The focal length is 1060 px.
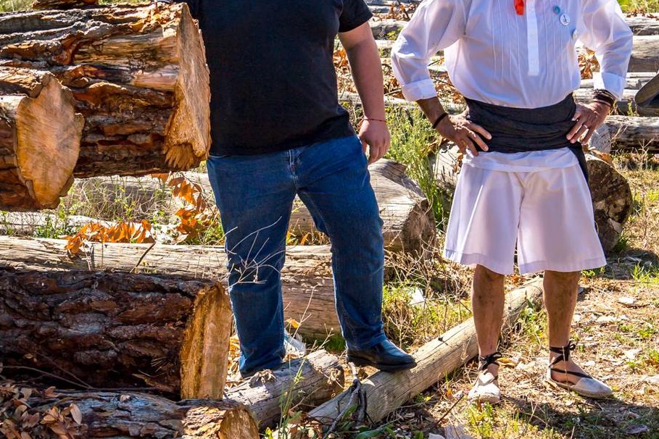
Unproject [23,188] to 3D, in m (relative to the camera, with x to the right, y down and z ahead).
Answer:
(-0.92, -0.09, 3.21)

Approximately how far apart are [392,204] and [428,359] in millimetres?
1490

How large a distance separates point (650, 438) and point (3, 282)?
2.72 meters

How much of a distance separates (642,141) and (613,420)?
15.4ft

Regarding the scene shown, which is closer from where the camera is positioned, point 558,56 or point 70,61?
point 70,61

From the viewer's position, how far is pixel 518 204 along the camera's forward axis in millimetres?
4719

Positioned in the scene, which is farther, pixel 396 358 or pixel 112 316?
pixel 396 358

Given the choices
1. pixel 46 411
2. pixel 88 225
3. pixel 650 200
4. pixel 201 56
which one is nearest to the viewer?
pixel 46 411

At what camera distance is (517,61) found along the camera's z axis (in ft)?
15.1

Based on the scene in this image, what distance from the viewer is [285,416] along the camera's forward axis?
13.6 feet

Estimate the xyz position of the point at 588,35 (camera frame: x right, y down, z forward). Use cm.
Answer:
(120, -86, 491)

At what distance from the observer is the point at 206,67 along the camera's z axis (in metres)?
3.94

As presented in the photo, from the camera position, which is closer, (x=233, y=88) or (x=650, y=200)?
(x=233, y=88)

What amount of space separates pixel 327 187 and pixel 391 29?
8.48m

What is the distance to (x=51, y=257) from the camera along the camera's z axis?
5329mm

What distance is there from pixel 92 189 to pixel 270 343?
2.58 m

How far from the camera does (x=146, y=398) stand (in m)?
3.33

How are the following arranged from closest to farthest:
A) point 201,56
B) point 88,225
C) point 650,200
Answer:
1. point 201,56
2. point 88,225
3. point 650,200

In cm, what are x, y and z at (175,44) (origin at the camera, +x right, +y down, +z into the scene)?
(-50, -57, 349)

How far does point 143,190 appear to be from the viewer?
268 inches

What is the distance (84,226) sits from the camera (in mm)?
6165

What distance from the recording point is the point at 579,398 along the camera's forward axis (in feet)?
16.0

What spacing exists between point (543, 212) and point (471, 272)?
149 cm
